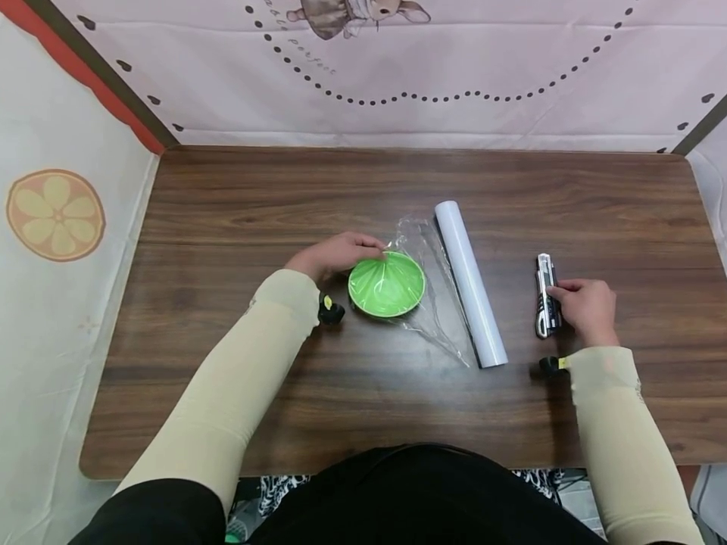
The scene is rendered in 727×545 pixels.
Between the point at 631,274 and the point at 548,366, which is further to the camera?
the point at 631,274

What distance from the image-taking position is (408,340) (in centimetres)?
56.8

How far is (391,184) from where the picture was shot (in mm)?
662

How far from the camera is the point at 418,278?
542 mm

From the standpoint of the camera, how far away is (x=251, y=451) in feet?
1.79

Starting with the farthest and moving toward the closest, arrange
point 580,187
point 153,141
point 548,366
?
point 153,141 > point 580,187 > point 548,366

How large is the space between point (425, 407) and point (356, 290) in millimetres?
214

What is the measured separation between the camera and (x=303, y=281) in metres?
0.47

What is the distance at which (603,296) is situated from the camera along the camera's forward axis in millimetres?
461

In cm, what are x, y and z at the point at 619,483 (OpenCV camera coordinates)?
(26.0, 24.1, 34.0)

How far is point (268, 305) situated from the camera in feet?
1.49

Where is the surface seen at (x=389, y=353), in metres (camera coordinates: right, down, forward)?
(0.040, 0.138, 0.565)

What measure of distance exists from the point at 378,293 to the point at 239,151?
0.42 meters

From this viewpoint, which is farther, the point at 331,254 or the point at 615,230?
the point at 615,230

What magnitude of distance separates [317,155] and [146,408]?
1.705ft

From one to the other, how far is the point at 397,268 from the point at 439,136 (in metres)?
0.30

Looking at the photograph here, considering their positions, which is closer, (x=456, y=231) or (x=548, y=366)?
(x=548, y=366)

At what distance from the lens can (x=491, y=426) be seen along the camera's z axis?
0.51 m

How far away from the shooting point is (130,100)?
2.112 feet

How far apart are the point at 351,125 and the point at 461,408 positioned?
0.55 meters

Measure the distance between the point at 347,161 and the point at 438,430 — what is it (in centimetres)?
52.4

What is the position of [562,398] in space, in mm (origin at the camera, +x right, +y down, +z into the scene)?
(289, 205, 501)

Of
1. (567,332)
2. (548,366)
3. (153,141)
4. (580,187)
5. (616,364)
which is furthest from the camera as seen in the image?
(153,141)
